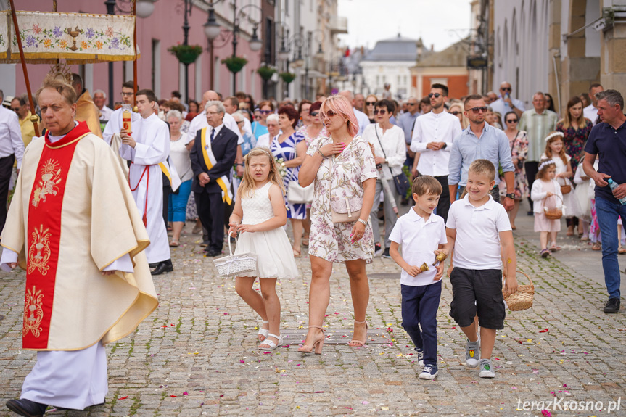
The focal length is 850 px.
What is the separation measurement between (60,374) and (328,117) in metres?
2.71

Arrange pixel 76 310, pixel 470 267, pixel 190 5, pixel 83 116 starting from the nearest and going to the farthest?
pixel 76 310, pixel 470 267, pixel 83 116, pixel 190 5

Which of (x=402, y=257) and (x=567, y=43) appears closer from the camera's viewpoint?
(x=402, y=257)

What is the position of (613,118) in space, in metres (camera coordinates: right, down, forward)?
(2.80, -0.84, 7.94)

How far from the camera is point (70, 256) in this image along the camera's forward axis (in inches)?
195

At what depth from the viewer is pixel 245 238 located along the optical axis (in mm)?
6684

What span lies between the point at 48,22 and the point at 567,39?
12997mm

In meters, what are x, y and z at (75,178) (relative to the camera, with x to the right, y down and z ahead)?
(-1.39, -0.18, 4.99)

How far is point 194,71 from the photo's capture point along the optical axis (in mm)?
28609

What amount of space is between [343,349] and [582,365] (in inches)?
68.8

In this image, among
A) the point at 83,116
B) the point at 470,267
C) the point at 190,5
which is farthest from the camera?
the point at 190,5

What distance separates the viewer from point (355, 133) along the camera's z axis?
654 cm

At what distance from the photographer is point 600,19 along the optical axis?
13.8 metres

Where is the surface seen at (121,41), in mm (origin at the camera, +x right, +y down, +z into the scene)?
(-1870, -1629, 8320)

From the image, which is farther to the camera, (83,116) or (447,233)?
(83,116)

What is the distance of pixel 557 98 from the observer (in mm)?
19547

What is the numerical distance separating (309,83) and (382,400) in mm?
57931

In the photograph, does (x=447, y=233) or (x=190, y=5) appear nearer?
(x=447, y=233)

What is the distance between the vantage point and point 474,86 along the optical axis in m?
65.1

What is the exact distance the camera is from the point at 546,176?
11.6 m

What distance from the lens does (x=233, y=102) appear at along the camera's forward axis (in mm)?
13414

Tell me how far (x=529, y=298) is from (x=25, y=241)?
11.0 ft

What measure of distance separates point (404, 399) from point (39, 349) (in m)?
2.22
